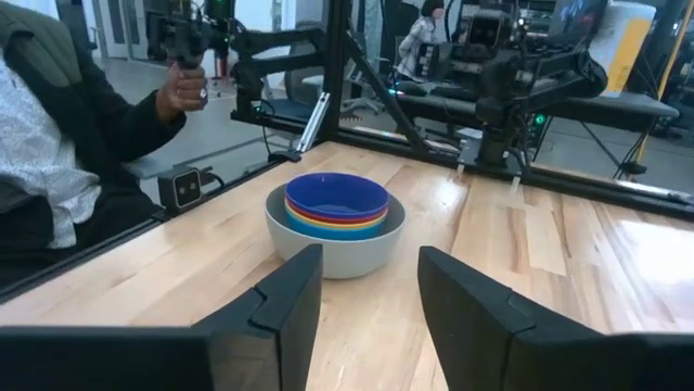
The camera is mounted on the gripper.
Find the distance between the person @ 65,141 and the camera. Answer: 32.2 inches
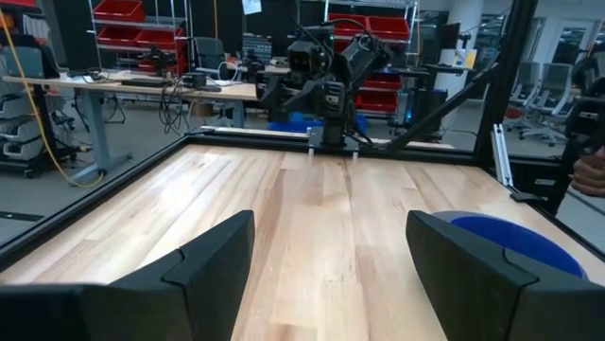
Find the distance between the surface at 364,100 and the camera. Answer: 194.4 inches
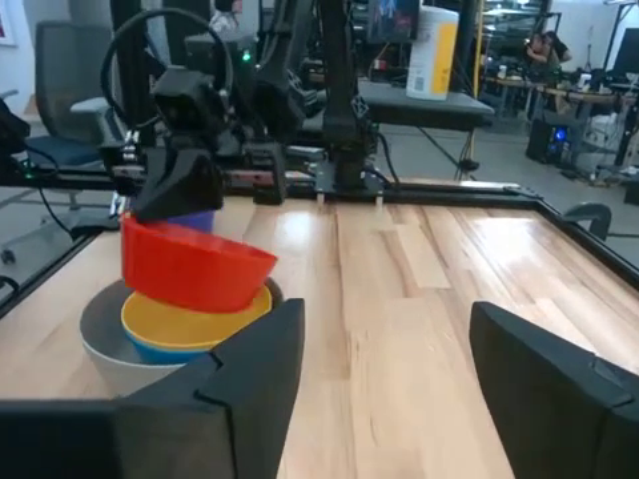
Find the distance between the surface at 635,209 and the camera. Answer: 136.9 inches
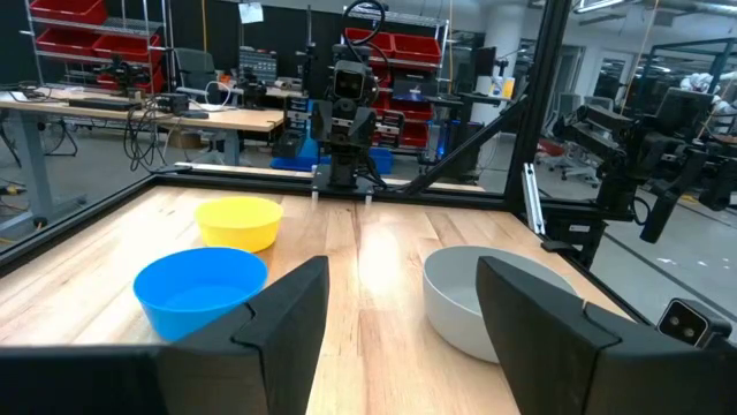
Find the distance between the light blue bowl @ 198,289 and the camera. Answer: 15.9 inches
